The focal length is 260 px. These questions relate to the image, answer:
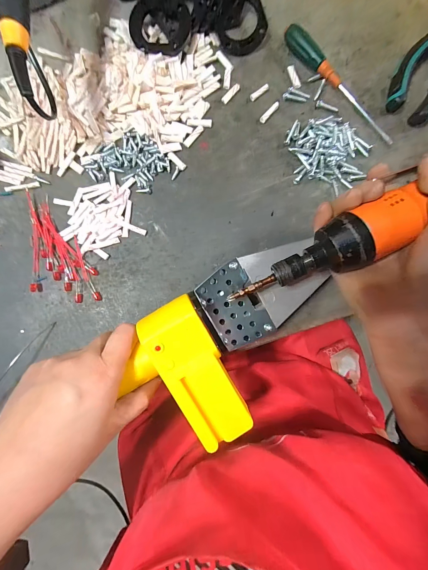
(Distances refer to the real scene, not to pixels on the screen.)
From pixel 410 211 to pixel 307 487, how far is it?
7.67 inches

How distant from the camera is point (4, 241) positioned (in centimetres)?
24.6

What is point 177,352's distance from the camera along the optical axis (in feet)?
0.64

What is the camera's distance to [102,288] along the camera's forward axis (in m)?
0.25

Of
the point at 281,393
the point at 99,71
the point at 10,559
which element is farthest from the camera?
the point at 281,393

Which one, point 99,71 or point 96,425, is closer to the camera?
point 96,425

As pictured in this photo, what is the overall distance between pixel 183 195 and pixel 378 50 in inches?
9.82

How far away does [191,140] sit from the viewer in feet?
0.84

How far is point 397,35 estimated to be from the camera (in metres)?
0.27

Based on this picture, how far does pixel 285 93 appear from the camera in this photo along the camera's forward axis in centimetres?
25.9

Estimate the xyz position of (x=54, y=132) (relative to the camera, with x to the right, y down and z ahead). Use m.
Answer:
(-0.150, -0.143, 0.244)

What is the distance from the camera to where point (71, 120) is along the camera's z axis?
246mm

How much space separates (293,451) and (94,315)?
206 mm

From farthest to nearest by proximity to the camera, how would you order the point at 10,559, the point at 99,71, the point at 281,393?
the point at 281,393
the point at 99,71
the point at 10,559

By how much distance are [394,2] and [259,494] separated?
471mm

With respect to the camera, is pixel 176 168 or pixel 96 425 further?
pixel 176 168

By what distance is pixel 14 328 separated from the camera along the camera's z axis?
24.4 centimetres

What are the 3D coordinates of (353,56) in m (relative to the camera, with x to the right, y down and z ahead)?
(0.142, -0.233, 0.266)

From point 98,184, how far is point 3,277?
0.13 m

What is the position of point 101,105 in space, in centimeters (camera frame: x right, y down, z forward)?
(-10.7, -17.0, 24.7)

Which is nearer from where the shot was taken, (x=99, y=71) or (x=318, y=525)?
(x=318, y=525)

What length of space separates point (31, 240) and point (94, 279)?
7.0 centimetres

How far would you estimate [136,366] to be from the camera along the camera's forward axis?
0.20m
